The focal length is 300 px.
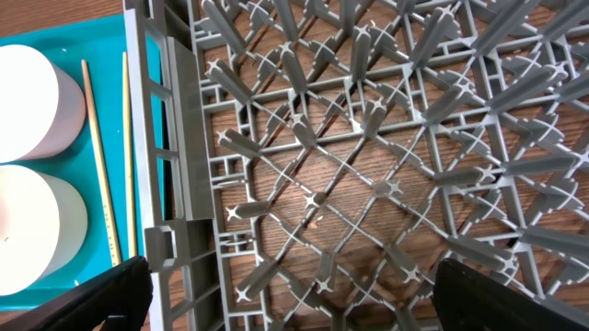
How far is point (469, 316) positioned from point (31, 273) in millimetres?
339

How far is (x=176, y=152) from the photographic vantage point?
0.237 meters

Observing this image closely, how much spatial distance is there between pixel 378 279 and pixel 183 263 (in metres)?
0.165

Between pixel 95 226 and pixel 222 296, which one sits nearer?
pixel 222 296

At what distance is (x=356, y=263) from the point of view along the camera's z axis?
0.266m

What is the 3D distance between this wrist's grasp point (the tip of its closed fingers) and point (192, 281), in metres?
0.165

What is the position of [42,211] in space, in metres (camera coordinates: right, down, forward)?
(-0.227, 0.044, 0.269)

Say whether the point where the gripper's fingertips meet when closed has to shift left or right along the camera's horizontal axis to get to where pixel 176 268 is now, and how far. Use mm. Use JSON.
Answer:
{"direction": "left", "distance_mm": 82}

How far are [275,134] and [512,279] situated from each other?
222 mm

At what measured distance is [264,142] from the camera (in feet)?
0.919

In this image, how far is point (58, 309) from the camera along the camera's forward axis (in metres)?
0.061

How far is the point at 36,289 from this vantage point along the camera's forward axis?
1.041ft

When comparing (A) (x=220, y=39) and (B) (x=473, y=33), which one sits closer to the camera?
(B) (x=473, y=33)

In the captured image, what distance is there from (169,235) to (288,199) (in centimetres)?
10.9

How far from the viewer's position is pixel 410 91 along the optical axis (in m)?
0.261

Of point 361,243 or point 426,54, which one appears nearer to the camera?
point 426,54

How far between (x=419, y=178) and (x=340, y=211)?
0.245 feet

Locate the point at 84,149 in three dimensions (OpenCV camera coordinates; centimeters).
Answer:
(-22.9, -1.6, 32.6)

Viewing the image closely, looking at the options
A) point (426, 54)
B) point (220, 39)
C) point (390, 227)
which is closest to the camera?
point (426, 54)

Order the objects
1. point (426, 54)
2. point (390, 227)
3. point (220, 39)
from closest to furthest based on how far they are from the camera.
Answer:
point (426, 54) → point (390, 227) → point (220, 39)

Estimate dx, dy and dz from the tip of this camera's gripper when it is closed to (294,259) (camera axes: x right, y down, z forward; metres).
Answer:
(0.003, 0.054, 0.182)

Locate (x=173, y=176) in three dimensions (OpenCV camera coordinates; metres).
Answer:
(-0.097, 0.011, 0.244)

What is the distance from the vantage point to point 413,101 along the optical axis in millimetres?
270

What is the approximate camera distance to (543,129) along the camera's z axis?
0.227m

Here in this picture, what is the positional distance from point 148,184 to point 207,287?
113 millimetres

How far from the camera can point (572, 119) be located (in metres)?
0.249

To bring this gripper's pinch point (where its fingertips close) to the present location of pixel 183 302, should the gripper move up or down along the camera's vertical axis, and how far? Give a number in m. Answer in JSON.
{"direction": "down", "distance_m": 0.069}
